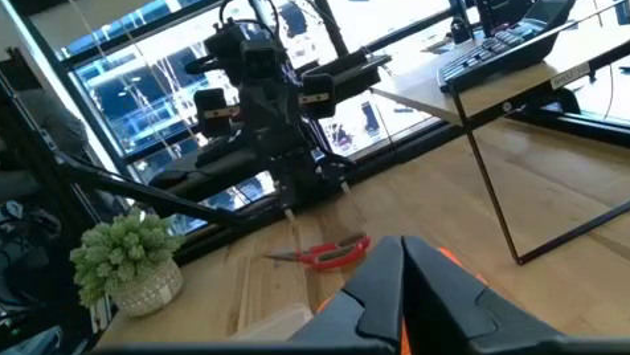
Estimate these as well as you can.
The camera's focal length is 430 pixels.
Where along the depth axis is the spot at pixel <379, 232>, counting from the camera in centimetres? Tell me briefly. Close to 55.2 centimetres.
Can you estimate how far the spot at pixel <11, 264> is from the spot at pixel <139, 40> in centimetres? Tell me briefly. approx 261.0 centimetres
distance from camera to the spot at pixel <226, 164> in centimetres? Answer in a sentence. It's roughly 108.9 centimetres from the lens.
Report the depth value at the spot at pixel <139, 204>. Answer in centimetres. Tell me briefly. 75.8 centimetres, roughly.
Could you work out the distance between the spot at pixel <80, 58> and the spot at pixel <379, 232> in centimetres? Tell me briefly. Roughly 320.2 centimetres in a straight line.
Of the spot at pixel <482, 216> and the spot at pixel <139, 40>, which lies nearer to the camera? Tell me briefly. The spot at pixel <482, 216>, by the look of it.
